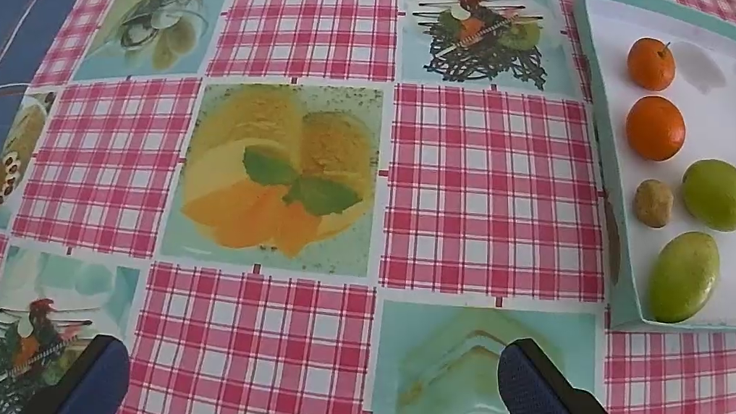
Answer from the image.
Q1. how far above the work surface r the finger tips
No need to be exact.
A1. I'd estimate 8 cm.

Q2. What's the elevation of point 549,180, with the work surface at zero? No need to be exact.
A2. Its height is 0 cm.

